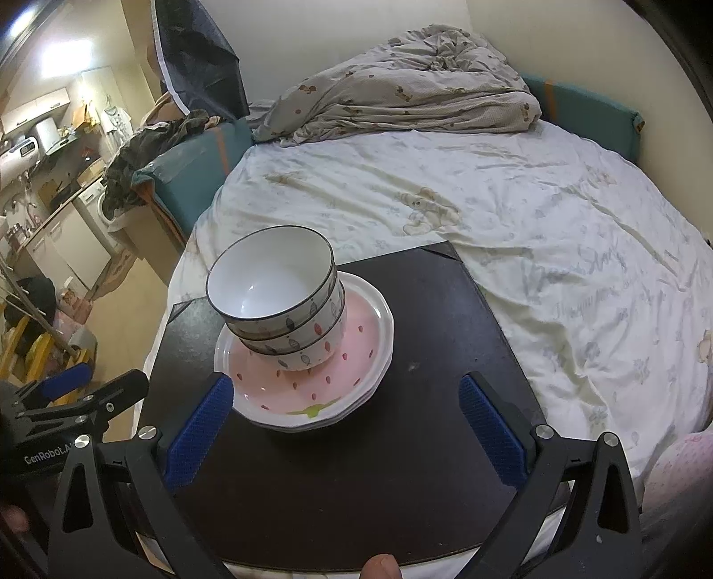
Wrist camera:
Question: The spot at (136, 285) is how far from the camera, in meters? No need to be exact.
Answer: approx. 1.50 m

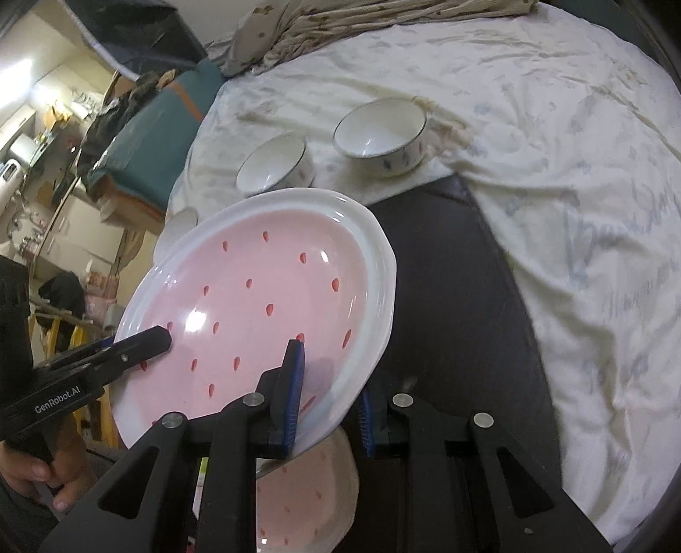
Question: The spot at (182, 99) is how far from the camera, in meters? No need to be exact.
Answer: approx. 0.61 m

